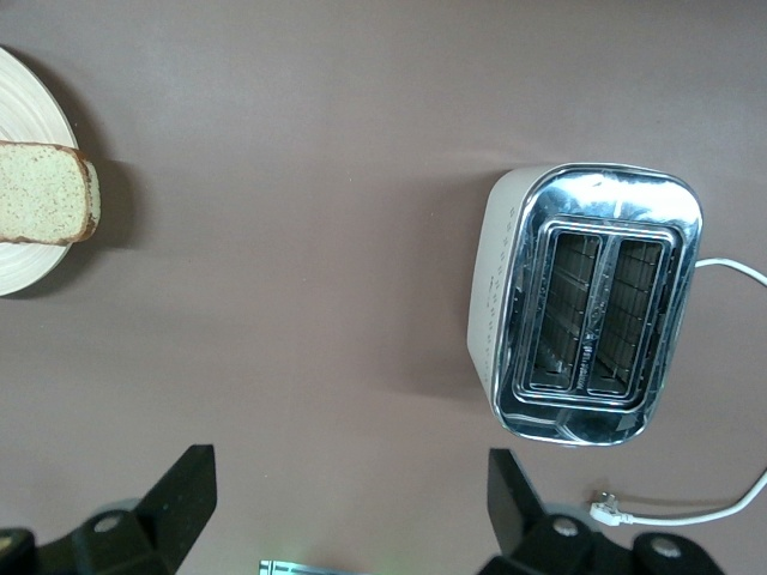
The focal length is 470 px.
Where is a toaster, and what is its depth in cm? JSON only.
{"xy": [593, 307], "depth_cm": 40.0}
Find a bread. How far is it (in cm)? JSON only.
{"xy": [44, 191], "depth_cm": 50.8}
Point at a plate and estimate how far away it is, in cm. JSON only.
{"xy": [24, 109], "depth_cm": 51.6}
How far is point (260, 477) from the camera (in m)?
0.65
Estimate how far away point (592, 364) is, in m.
0.41
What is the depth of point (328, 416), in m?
0.63
